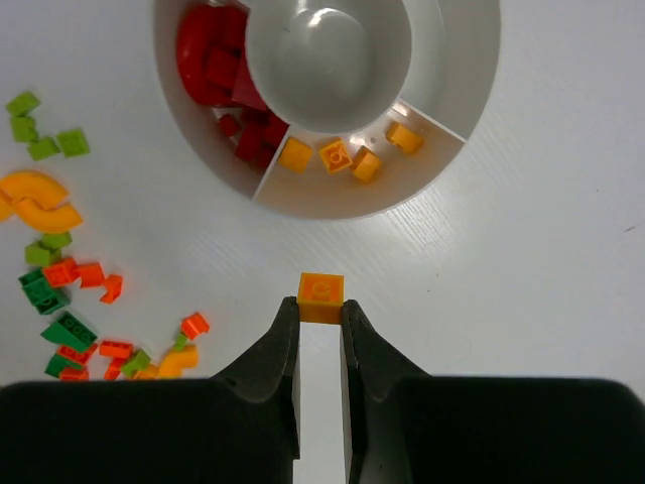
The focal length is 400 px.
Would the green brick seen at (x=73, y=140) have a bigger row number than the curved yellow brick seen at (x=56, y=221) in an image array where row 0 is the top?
no

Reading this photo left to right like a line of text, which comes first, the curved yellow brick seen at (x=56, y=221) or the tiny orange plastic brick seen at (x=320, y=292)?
the curved yellow brick

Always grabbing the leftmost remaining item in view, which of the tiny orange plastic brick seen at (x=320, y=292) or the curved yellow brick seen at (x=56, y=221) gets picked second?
the tiny orange plastic brick

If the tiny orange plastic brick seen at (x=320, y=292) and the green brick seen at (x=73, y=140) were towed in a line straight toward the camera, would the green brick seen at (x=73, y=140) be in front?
no

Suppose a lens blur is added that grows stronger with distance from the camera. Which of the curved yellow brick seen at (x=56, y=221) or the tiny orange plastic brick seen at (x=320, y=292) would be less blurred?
the tiny orange plastic brick

